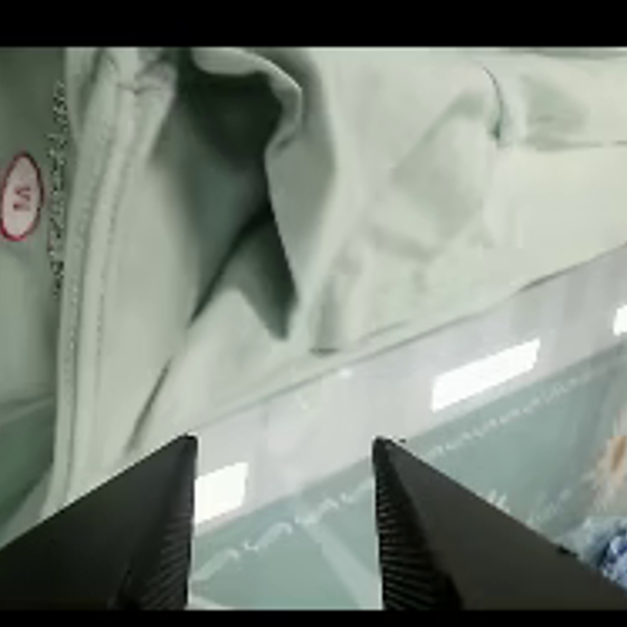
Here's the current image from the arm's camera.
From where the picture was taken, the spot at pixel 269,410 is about 34.1 cm away.
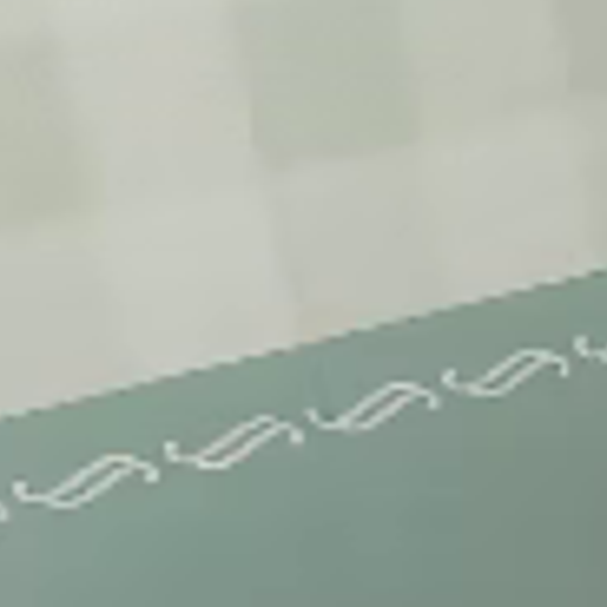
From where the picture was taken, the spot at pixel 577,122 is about 39.0 cm away.
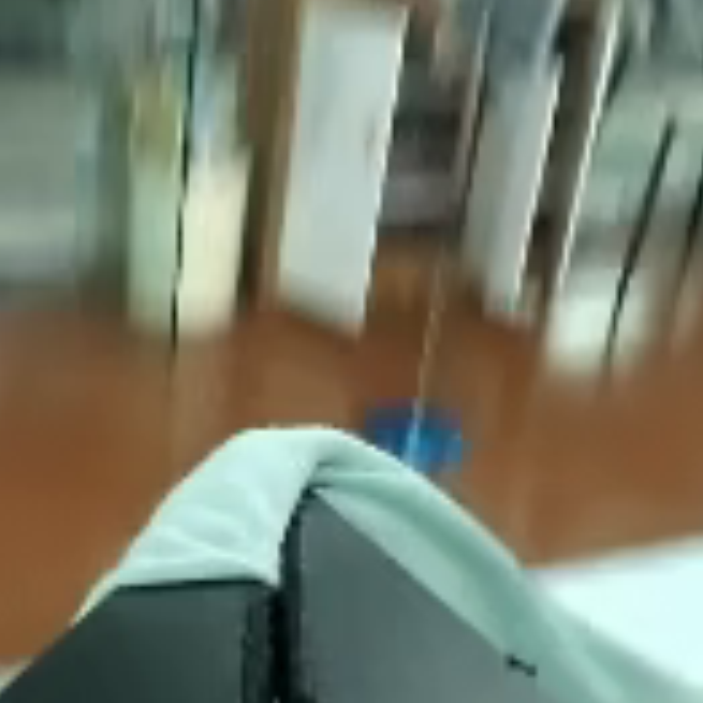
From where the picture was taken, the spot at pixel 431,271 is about 231.7 cm away.
